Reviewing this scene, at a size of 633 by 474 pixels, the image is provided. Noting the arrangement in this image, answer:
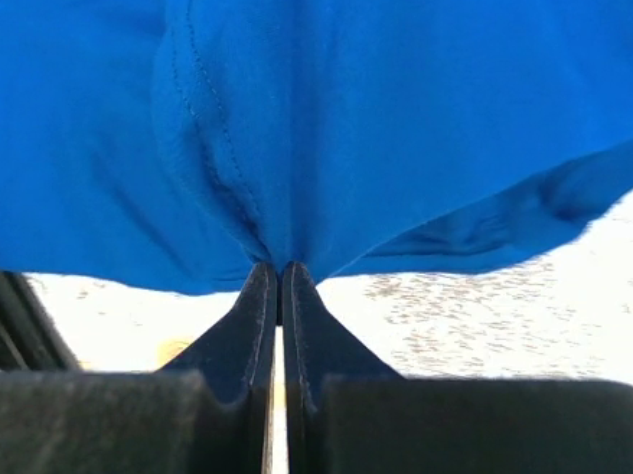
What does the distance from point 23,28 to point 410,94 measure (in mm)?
175

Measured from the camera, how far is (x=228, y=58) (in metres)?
0.166

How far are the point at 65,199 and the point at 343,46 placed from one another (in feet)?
0.550

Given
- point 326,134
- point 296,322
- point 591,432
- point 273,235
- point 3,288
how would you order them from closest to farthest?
point 591,432 < point 296,322 < point 273,235 < point 326,134 < point 3,288

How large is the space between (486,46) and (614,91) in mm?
50

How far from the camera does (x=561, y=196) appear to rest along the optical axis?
0.221m

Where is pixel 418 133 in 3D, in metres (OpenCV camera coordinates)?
(0.034, -0.035, 0.190)

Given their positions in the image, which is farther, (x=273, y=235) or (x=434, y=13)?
(x=434, y=13)

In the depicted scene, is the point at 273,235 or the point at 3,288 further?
the point at 3,288

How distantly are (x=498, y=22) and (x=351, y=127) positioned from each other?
6.2 centimetres

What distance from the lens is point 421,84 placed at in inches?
7.42

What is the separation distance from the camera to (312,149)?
0.575 ft

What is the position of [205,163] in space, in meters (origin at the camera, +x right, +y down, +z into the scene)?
(-0.034, -0.022, 0.168)

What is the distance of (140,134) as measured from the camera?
25.0 cm

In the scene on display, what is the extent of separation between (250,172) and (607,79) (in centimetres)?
13.0

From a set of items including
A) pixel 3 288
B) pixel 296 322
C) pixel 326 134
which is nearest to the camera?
pixel 296 322

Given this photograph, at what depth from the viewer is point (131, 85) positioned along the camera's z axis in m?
0.242

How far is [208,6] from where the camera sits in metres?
0.164

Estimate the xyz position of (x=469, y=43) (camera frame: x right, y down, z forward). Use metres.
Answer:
(0.051, -0.065, 0.189)

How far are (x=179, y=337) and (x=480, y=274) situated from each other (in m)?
0.154

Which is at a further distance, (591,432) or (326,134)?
(326,134)

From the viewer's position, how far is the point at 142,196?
26.4 centimetres

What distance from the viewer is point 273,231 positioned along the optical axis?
0.509 feet
